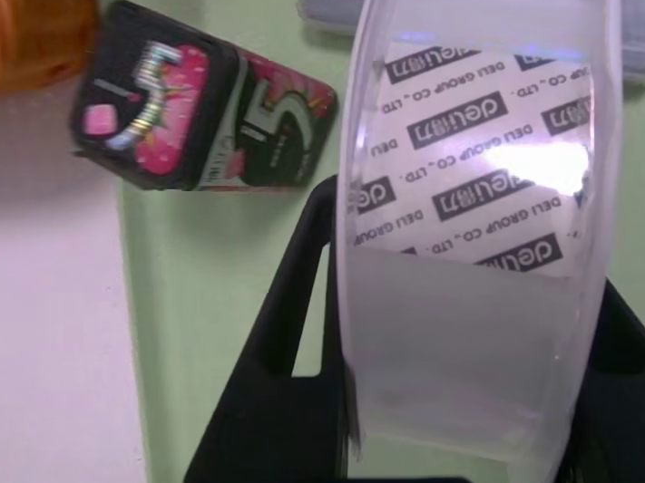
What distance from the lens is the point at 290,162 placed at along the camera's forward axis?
8.01 inches

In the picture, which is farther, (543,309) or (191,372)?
(191,372)

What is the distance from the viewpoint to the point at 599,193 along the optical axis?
0.073 m

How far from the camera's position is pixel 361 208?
0.080 metres

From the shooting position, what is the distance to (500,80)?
3.04 inches

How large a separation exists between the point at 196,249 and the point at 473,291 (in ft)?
0.628

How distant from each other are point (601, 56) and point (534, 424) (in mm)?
52

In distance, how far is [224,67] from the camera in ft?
0.493

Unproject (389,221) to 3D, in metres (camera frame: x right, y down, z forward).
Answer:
(0.009, -0.003, 0.079)

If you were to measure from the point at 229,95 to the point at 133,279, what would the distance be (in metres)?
0.130

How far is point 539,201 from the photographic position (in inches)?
2.89

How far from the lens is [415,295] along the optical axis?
0.263 feet

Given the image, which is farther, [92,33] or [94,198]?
[94,198]

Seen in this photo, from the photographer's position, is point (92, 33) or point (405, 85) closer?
point (405, 85)

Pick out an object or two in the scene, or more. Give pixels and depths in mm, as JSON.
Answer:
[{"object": "pink-and-black gum box", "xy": [203, 123], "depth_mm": 153}, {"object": "tape roll", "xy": [475, 249], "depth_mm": 76}]

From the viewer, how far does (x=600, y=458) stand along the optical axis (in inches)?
2.61

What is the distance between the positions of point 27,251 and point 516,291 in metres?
0.279

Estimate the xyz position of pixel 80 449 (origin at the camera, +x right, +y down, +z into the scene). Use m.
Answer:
(-0.114, 0.099, 0.296)
